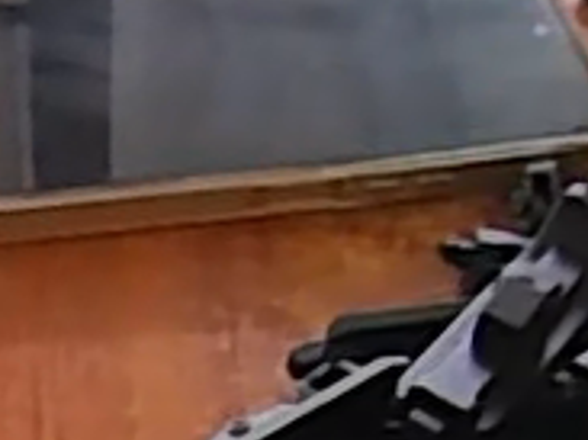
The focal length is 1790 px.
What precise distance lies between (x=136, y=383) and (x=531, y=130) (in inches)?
4.22

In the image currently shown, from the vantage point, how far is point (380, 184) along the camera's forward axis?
0.380 meters

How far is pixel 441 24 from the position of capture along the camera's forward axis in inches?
16.36

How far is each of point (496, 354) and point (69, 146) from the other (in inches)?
4.17

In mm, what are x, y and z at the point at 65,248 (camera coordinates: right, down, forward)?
(-46, 6, 362)

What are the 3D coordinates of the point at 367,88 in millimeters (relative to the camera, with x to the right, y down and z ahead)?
(16, -28, 392)

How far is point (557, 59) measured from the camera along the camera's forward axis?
41.3 centimetres

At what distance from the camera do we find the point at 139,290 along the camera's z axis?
36.0 centimetres

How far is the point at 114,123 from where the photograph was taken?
374 mm

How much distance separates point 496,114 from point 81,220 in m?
0.094

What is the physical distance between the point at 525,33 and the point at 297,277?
3.49 inches

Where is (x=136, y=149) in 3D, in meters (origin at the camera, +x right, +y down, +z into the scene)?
(-0.032, -0.014, 0.366)

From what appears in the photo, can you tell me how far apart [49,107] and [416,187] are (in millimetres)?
79

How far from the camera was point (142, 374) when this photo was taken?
34.4cm

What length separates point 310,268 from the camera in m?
0.371

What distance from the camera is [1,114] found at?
0.379 metres

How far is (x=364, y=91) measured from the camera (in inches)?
15.41

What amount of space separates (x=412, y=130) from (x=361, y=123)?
11mm
